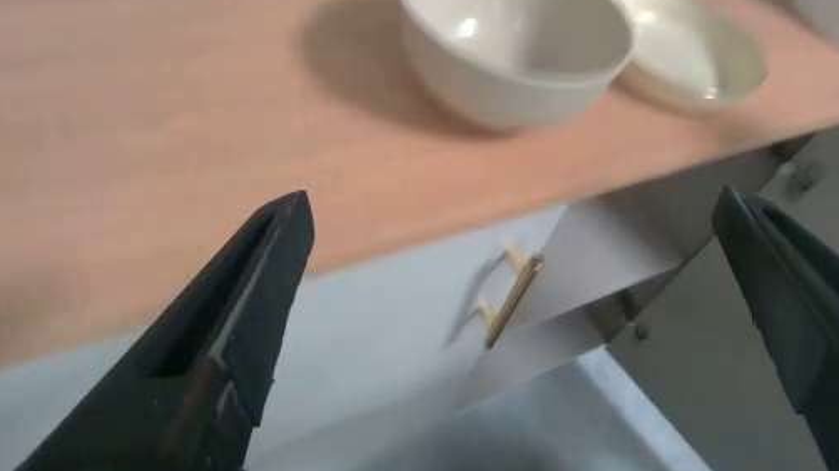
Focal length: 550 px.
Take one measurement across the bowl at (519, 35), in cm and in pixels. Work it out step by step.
Physical size ~ 14.3 cm
Edges: (403, 35), (630, 35)
Size in pixels = 630 - 403 = 227 px
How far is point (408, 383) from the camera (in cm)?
59.1
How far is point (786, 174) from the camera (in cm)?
65.0
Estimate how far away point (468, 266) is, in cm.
40.5
